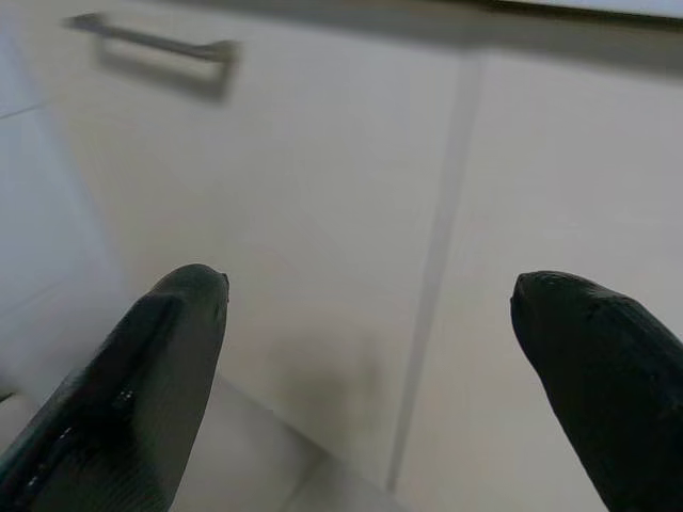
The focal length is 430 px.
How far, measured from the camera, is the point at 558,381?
84mm

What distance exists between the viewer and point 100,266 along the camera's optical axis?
83.6 cm

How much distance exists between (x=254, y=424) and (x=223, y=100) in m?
0.692

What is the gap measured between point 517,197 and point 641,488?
21.7cm

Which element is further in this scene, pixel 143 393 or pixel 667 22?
pixel 667 22

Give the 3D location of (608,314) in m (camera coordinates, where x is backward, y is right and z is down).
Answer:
(-0.072, 0.045, 0.010)

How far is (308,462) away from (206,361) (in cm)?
83.4

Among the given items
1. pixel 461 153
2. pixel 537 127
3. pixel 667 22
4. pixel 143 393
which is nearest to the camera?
pixel 143 393

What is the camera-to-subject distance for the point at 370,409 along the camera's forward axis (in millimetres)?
541

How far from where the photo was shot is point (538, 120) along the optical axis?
22.7 centimetres

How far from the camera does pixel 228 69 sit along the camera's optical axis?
332mm

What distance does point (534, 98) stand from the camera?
223 mm

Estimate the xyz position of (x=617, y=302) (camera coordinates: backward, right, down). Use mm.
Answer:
(-74, 48, 9)

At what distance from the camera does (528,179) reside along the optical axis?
25.0 cm

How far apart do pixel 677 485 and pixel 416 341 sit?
34.7 cm

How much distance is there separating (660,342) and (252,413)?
895mm

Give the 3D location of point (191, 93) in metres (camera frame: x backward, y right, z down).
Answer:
(-0.373, -0.130, -0.138)

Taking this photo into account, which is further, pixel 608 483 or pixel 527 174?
pixel 527 174

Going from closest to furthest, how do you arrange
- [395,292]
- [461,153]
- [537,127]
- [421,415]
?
[537,127], [461,153], [395,292], [421,415]

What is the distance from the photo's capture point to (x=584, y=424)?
77mm

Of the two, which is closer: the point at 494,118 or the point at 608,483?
the point at 608,483

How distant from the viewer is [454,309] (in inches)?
13.70

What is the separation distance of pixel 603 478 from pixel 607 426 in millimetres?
10
